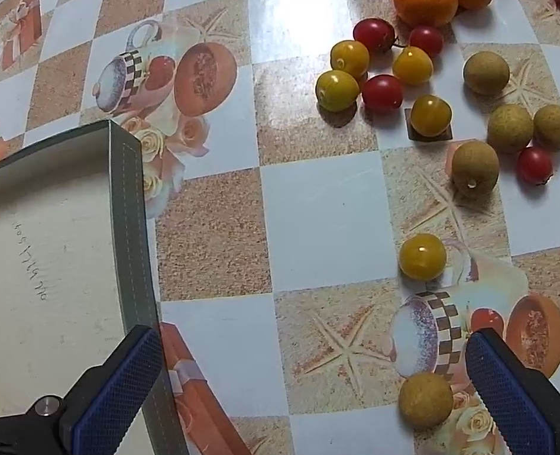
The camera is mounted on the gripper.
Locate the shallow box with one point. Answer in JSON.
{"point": [126, 205]}
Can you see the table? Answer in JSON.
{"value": true}
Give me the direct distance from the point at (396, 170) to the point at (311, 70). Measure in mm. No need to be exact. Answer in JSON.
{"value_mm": 76}
